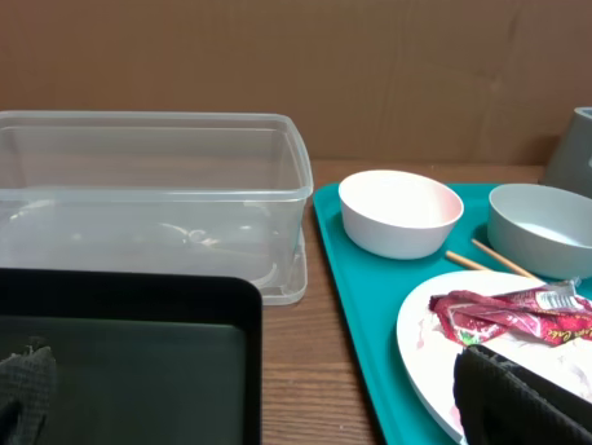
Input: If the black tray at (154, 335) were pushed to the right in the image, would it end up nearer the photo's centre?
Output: Yes
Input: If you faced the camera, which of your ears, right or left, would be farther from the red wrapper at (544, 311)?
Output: Right
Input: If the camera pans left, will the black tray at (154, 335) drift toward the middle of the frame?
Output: Yes
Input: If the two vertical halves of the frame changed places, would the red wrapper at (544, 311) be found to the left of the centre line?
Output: Yes
